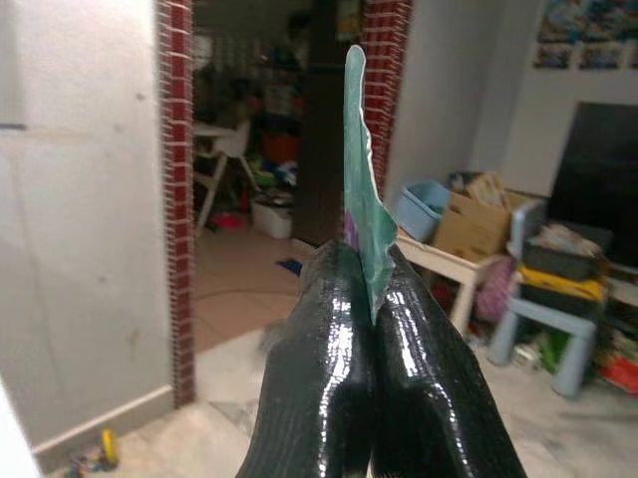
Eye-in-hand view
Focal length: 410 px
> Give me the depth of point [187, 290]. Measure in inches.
about 43.4in
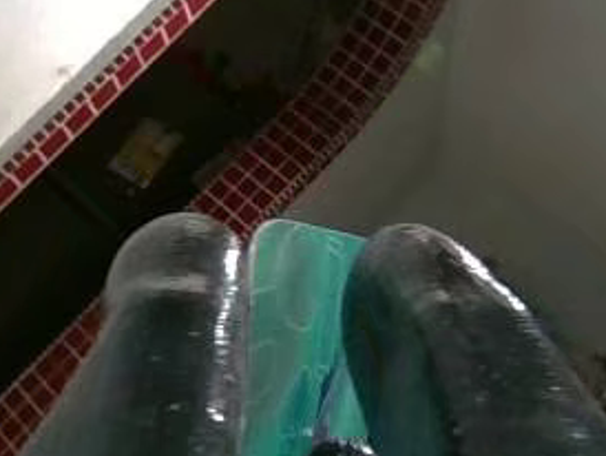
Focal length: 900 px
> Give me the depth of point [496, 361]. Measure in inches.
about 2.8in
